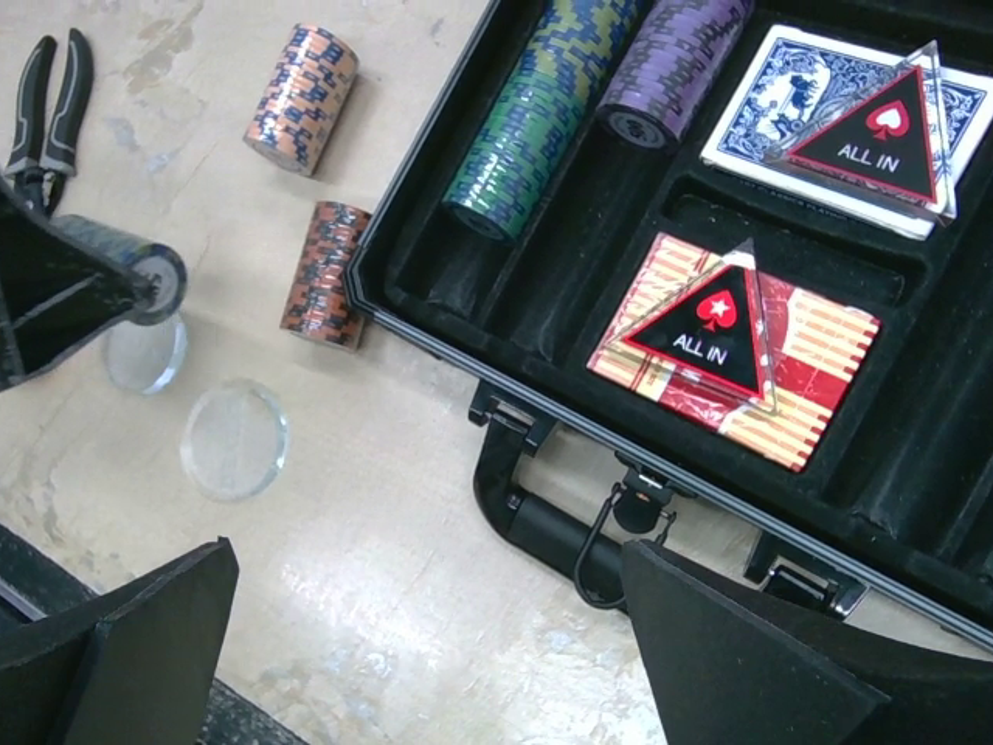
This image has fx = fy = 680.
My fingers vs the pliers: how far apart, left to right? -> Left 10.4 inches.
Is the pliers still farther away than 7.8 inches along the line the tool tip is pointing? -> Yes.
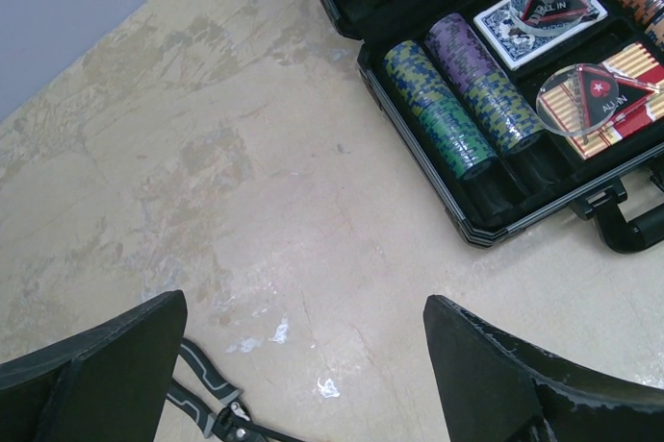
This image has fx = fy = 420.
My fingers vs the handle at column 224, row 391: how far apart, left to right? -> Left 3.5 inches.
Is the blue-backed card deck at column 519, row 47 still farther away than 20 inches along the line the tool tip is pointing? -> No.
